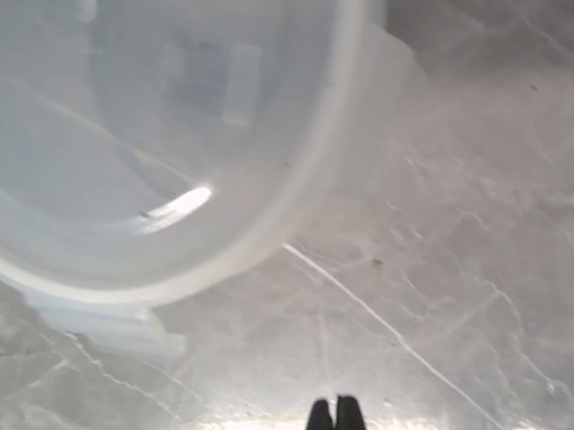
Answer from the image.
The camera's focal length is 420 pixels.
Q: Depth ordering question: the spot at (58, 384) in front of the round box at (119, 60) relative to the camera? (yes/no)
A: no
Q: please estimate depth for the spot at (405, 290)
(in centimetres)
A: around 19.5 centimetres
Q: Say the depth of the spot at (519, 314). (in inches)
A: around 7.2 inches
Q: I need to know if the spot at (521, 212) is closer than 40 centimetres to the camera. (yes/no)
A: yes
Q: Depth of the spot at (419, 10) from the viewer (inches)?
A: around 6.9 inches
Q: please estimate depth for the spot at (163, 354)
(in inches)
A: around 9.2 inches
